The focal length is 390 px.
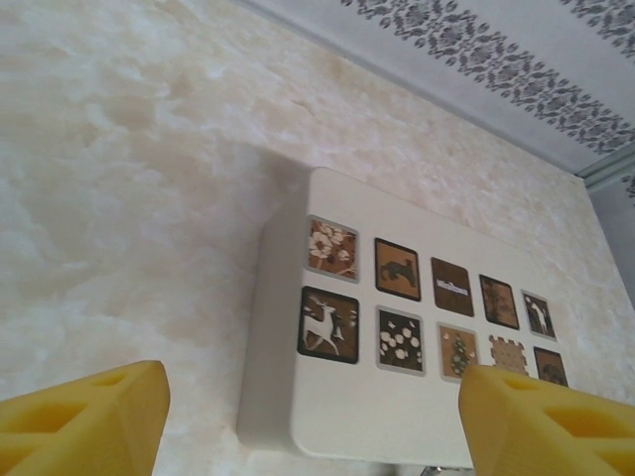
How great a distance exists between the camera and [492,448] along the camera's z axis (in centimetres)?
7.9

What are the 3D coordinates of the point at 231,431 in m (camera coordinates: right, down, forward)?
(-0.051, 0.123, 0.251)

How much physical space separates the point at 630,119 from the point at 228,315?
2.470 ft

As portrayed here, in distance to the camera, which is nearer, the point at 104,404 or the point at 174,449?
the point at 104,404

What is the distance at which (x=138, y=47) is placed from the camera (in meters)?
0.340

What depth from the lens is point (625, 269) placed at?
2.258 ft

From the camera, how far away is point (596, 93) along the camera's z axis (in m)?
0.607

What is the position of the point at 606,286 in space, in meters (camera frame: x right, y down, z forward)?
(0.459, 0.070, 0.598)

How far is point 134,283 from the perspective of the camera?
10.20 inches

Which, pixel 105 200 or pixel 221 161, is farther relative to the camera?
pixel 221 161

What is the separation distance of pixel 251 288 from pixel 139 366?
214mm

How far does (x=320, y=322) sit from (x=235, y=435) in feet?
0.337

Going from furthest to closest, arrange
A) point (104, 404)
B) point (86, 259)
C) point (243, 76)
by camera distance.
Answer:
point (243, 76), point (86, 259), point (104, 404)

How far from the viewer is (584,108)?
63.3 cm

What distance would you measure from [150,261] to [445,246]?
21.7 cm

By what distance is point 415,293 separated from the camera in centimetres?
26.3

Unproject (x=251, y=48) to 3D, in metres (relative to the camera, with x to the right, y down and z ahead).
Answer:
(-0.063, -0.206, 0.414)

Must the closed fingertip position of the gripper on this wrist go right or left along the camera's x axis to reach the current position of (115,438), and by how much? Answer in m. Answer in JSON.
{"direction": "left", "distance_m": 0.037}

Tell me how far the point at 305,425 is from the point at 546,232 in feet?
1.732

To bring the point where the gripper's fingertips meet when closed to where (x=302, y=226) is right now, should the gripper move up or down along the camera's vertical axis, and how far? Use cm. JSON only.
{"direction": "up", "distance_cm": 4.3}

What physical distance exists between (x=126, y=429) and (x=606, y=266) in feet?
2.481

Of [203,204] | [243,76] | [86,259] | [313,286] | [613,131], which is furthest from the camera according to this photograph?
[613,131]

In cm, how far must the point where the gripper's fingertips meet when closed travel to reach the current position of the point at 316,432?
11.4

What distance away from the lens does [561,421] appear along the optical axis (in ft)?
0.232

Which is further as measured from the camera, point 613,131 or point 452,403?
point 613,131

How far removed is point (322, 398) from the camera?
0.200 meters

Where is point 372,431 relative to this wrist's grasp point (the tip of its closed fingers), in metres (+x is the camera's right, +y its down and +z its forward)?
(0.032, 0.067, 0.113)
